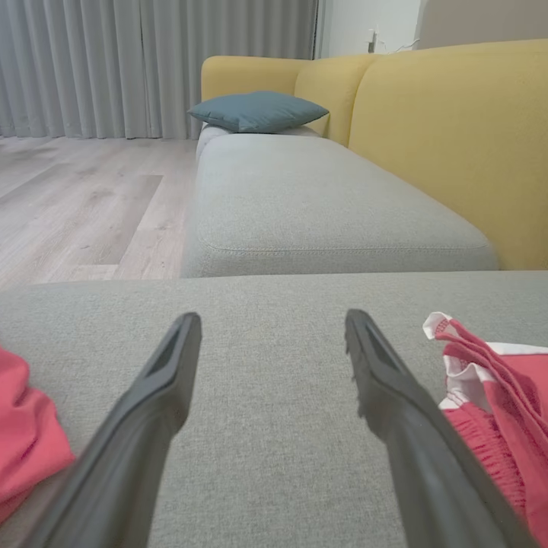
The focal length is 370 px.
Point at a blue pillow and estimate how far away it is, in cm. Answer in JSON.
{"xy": [262, 111], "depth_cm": 156.1}
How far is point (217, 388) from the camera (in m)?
0.263
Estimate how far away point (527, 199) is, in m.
0.645
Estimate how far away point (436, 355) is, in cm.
29.7
